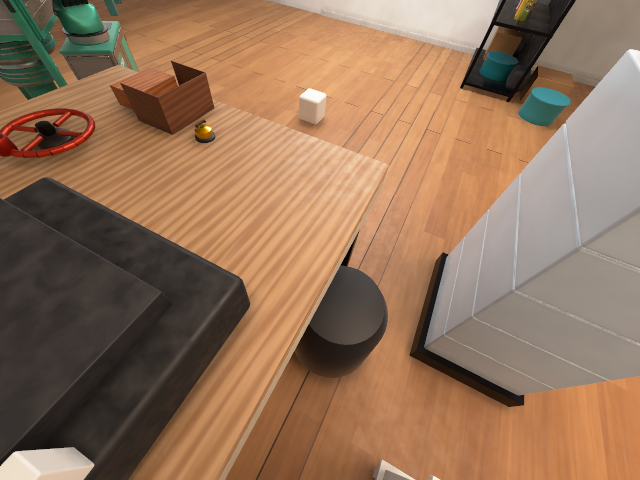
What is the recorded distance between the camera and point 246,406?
486 millimetres

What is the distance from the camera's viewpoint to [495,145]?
8.009 feet

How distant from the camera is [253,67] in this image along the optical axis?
2.978m

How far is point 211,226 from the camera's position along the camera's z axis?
716 mm

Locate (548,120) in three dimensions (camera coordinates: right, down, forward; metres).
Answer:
(2.291, -1.198, 2.665)

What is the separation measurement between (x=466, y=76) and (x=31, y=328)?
3.844m

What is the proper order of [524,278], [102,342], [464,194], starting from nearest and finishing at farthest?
[102,342], [524,278], [464,194]

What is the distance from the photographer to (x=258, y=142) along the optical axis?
94.8 cm

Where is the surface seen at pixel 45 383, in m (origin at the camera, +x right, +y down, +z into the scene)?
(-0.344, 0.180, 0.333)

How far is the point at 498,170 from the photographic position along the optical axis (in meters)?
2.223

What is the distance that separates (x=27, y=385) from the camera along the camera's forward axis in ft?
1.084

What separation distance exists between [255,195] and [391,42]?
4190 mm

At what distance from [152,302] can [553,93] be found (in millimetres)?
3811

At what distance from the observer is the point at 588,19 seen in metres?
3.092

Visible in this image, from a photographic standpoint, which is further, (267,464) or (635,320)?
(267,464)

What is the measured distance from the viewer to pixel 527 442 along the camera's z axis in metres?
1.126

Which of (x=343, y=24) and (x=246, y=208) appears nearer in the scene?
(x=246, y=208)

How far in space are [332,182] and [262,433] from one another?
1027mm

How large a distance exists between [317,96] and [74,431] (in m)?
2.437

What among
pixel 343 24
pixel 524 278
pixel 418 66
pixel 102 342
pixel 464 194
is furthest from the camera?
pixel 343 24

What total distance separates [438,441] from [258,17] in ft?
17.135

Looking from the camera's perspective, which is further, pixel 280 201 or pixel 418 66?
pixel 418 66

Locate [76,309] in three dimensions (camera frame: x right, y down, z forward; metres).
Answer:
(-0.356, 0.102, 0.388)
